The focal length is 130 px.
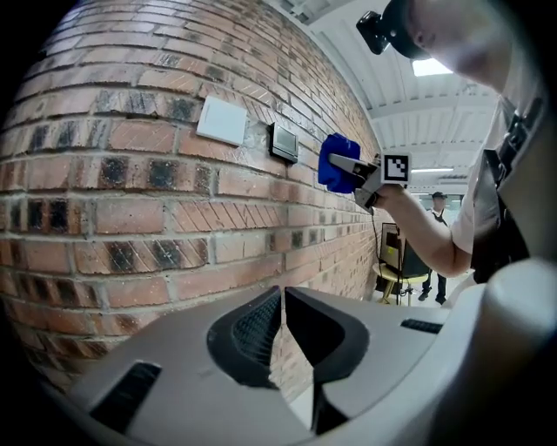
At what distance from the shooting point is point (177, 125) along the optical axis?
0.156 meters

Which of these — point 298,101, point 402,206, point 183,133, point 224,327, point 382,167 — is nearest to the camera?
point 224,327

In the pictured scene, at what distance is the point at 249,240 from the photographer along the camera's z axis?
26.7cm

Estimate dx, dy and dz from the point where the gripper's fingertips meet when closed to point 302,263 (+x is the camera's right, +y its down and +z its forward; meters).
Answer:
(0.060, 0.075, 0.283)

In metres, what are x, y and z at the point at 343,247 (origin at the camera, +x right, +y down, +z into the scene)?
(0.316, 0.129, 0.617)

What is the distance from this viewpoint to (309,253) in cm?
41.5

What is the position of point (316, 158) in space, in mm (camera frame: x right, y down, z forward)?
(124, -221, 418)

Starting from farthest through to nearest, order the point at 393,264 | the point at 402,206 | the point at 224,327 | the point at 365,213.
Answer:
the point at 393,264 → the point at 365,213 → the point at 402,206 → the point at 224,327

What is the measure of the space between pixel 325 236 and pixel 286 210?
0.736 feet

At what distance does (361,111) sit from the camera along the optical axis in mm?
1000

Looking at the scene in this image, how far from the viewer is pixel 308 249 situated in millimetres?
410

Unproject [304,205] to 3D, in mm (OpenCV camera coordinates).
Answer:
(70, -51, 383)

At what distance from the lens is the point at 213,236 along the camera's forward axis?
0.712 ft

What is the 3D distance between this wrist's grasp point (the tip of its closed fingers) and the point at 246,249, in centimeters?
17.2

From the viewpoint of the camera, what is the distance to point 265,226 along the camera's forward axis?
292 millimetres

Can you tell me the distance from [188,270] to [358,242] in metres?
0.911

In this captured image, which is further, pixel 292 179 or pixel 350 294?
pixel 350 294

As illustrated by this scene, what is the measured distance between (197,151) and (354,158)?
1.099 feet

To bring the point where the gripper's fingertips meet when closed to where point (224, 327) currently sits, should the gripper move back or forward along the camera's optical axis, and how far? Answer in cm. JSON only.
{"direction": "back", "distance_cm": 5.9}

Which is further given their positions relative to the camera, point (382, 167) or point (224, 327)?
point (382, 167)

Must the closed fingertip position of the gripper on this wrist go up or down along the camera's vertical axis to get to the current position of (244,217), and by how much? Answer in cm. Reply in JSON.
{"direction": "up", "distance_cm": 6.3}

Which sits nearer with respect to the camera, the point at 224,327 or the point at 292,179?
the point at 224,327

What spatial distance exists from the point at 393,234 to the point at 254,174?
59.00 inches

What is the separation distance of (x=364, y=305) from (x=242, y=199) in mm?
244

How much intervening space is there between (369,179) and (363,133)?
3.672 feet

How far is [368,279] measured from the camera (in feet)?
4.136

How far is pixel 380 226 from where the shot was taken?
1.510 metres
